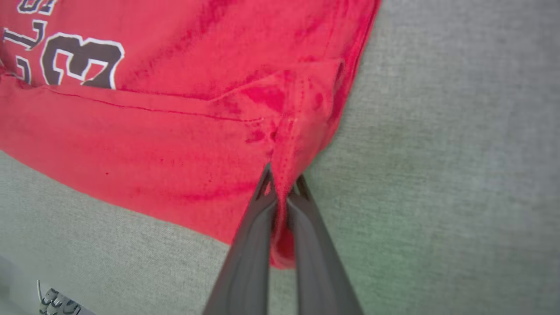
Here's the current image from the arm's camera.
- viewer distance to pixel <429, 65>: 9.5 cm
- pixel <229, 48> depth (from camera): 11.6 cm
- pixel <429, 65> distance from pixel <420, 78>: 0.7 cm
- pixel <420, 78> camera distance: 9.6 cm
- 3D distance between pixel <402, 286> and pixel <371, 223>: 3.4 cm
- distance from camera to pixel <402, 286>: 10.0 cm
